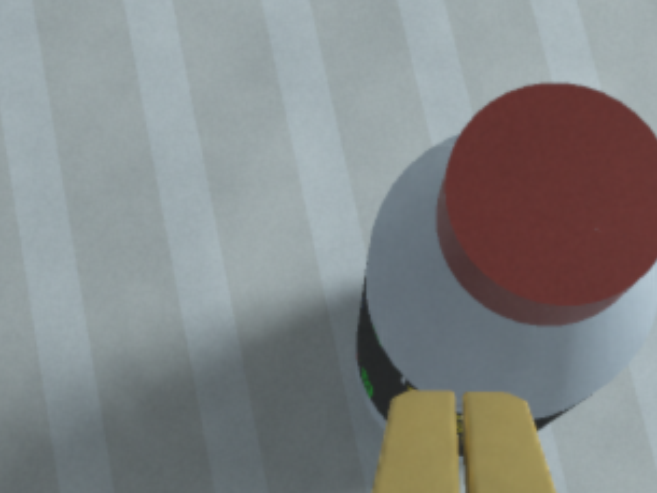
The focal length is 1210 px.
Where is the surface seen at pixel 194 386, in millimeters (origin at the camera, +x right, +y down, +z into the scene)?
(-29, 31, 270)

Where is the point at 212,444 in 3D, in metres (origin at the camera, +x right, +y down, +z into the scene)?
(-0.025, 0.043, 0.266)

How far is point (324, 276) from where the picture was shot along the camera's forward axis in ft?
0.907

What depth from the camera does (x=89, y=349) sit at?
0.272 meters

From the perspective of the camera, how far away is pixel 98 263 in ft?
0.909

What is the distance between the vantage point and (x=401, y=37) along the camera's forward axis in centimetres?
29.2

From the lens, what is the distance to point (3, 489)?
0.865 ft

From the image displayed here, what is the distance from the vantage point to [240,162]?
0.283 m

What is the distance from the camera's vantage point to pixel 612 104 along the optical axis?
156 mm

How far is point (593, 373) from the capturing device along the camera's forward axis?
179 mm
